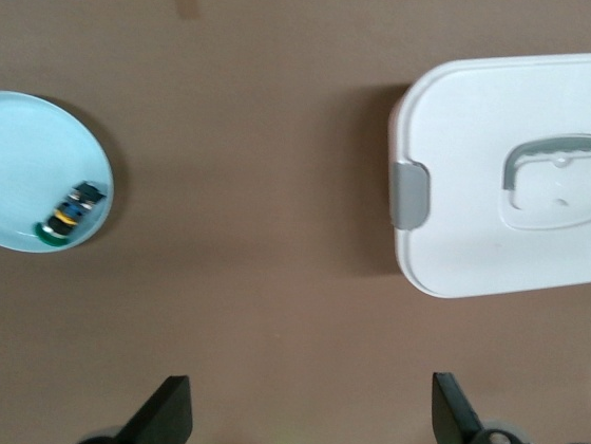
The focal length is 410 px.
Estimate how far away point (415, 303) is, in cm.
61.3
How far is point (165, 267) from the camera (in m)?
0.541
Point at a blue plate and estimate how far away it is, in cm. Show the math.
Pixel: (49, 153)
Endpoints: (55, 106), (55, 251)
Size in pixels = 251 - 106 = 145 px
Physical size ≈ 16.8 cm
Distance = focal length * physical size / size in pixels = 410 * 16.8 / 145 = 47.5 cm
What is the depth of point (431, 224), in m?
0.408
